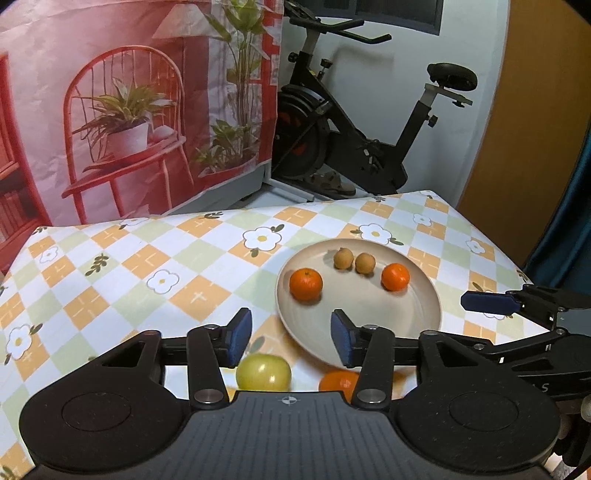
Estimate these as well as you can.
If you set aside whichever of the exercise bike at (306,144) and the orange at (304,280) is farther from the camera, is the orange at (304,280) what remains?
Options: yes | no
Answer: yes
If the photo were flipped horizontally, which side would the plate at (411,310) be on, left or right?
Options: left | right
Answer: left
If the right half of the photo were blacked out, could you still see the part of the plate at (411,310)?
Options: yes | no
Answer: no
